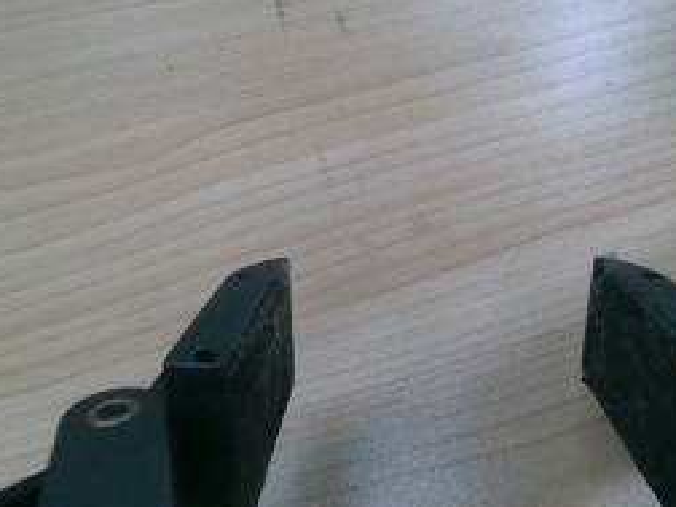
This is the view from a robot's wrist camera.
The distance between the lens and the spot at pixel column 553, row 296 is 5 in.
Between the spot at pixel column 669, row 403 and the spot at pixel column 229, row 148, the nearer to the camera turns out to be the spot at pixel column 669, row 403.
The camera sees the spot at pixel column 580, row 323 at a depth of 5 in.
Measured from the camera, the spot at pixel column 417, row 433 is 5 in away.
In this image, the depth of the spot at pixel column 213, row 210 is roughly 7 in.
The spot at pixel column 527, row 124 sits 7 in from the camera.
